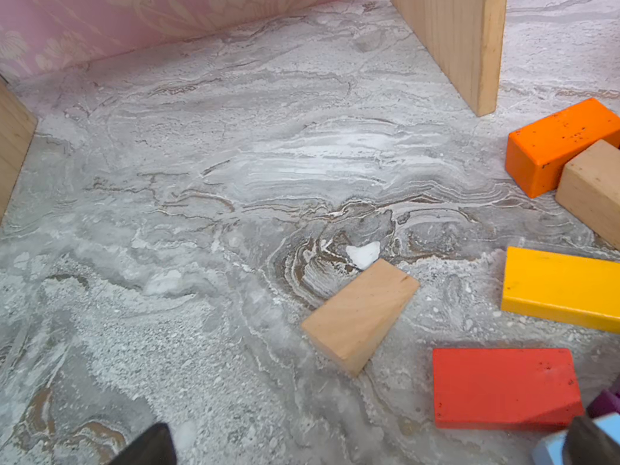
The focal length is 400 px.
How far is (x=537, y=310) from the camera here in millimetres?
180

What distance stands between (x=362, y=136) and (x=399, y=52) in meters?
0.104

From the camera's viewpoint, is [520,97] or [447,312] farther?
[520,97]

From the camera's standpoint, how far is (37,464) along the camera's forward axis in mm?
229

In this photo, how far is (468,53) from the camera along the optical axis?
0.252 m

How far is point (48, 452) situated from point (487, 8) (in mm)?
325

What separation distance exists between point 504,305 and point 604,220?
7.0 centimetres

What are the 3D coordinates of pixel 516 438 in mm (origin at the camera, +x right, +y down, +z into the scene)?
(89, 83, 164)

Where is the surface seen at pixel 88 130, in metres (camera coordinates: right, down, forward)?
(-0.202, -0.090, 0.402)

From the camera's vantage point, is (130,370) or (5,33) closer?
(130,370)

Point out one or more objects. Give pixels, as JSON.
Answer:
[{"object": "light blue block", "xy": [551, 458]}]

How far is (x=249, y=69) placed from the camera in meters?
0.389

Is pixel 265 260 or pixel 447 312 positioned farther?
pixel 265 260

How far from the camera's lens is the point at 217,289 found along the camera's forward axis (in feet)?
0.840

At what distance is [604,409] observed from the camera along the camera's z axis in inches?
5.50

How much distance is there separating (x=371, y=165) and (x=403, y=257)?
0.250 ft

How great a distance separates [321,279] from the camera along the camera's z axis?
0.237 metres

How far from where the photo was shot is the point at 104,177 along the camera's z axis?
1.159 ft
